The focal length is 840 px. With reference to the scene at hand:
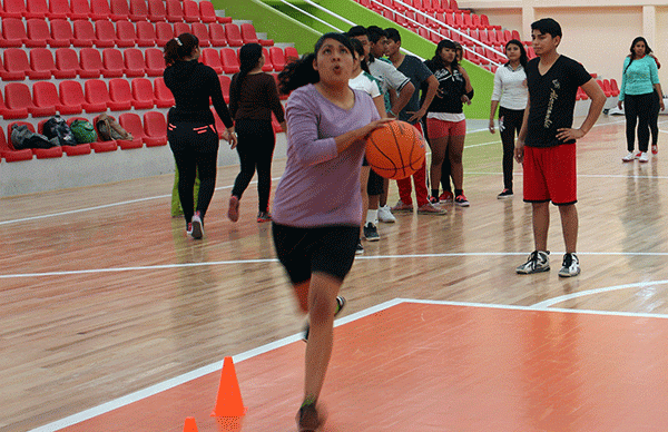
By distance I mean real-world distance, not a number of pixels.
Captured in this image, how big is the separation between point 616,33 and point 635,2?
1.11 m

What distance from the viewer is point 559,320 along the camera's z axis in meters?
4.41

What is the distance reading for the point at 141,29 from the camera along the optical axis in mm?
14547

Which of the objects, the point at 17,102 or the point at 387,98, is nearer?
the point at 387,98

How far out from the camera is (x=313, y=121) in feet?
10.2

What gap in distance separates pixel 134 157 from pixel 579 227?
291 inches

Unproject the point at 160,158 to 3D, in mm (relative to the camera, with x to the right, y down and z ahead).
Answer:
(-2645, -876, 12906)

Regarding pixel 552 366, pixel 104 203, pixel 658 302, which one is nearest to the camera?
pixel 552 366

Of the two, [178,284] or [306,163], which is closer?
[306,163]

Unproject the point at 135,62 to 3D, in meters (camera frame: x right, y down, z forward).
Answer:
(-3.24, -2.49, 13.76)

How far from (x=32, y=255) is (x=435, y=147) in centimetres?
396

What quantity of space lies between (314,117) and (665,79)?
921 inches

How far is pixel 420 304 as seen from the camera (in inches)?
192

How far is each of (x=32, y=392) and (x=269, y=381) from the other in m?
1.04

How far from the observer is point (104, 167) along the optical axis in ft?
39.5

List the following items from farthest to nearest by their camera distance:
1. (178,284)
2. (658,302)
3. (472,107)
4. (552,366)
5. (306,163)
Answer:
(472,107) → (178,284) → (658,302) → (552,366) → (306,163)

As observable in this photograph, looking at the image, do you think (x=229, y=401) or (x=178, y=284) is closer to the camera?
(x=229, y=401)

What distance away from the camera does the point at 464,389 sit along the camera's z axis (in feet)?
11.3

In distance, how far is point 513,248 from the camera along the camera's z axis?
6.41 metres

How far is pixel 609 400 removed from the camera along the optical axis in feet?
10.6

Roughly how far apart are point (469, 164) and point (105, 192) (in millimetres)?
5194

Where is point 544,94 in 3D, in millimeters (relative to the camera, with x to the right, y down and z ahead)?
(1333, -770, 5336)

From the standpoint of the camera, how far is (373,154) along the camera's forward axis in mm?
3186
